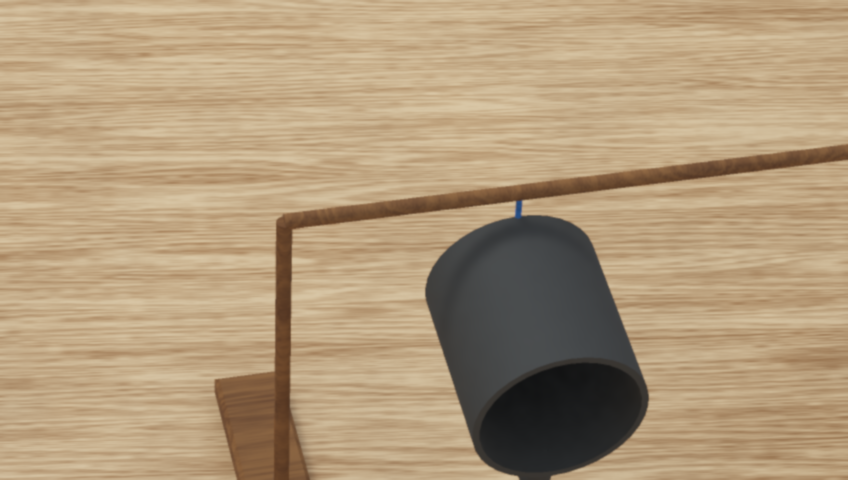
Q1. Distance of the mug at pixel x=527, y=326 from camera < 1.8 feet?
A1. no

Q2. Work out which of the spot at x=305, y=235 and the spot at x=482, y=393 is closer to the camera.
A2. spot at x=482, y=393

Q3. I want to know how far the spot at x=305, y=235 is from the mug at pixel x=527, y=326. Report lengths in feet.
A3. 0.9

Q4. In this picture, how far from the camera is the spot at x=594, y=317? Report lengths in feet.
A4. 4.0

